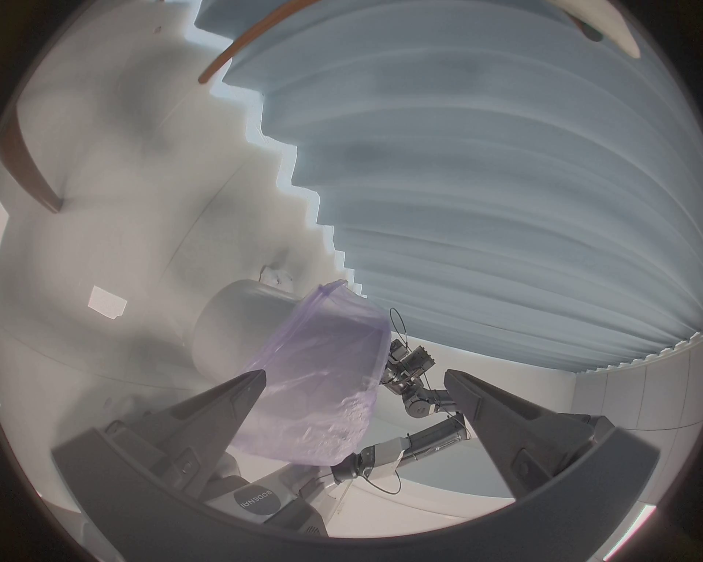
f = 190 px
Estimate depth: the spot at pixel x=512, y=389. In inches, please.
about 67.3 inches

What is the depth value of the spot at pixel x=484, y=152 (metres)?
about 0.336 metres

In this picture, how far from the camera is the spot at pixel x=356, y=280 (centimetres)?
about 123.1 centimetres

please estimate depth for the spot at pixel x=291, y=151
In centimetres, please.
about 54.8 centimetres

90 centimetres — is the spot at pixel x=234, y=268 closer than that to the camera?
yes

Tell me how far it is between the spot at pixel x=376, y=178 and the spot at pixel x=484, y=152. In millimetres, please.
about 285 millimetres

